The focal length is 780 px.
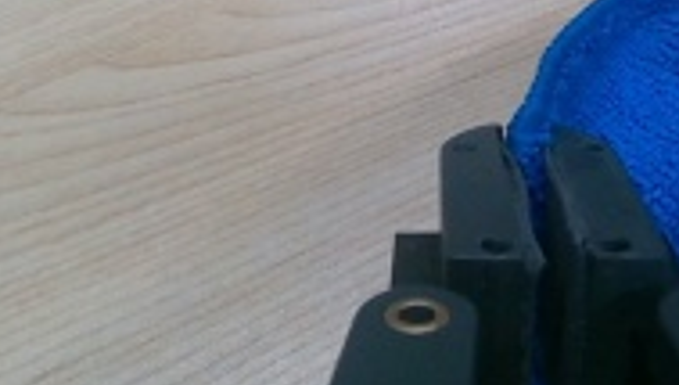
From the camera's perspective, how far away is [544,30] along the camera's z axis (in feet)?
0.581

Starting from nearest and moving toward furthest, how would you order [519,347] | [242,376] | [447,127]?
[519,347]
[242,376]
[447,127]

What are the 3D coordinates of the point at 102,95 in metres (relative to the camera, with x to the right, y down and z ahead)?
(-0.049, -0.021, 0.172)

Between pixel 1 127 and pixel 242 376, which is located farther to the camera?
pixel 1 127

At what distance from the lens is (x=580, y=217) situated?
79mm

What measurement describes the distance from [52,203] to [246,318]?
0.046 meters

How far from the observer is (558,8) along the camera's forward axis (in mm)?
181

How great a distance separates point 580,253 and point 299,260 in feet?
0.266

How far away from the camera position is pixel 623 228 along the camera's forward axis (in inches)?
3.02

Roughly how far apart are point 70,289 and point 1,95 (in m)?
0.050

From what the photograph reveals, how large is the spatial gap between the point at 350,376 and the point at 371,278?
0.276 feet

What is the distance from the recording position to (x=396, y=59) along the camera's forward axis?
0.572 ft

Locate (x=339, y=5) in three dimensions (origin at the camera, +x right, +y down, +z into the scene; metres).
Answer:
(0.000, -0.044, 0.184)

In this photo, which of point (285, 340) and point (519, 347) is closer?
point (519, 347)

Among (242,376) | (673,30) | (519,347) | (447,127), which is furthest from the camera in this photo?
(447,127)

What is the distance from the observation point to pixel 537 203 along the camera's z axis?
0.095m

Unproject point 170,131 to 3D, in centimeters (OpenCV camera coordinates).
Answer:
(-3.4, -1.3, 16.6)

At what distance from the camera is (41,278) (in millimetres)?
150

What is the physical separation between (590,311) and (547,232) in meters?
0.019

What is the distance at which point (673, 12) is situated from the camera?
0.375 feet

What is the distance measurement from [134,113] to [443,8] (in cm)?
7.3

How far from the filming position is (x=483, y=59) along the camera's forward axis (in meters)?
0.173

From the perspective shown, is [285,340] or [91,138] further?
[91,138]
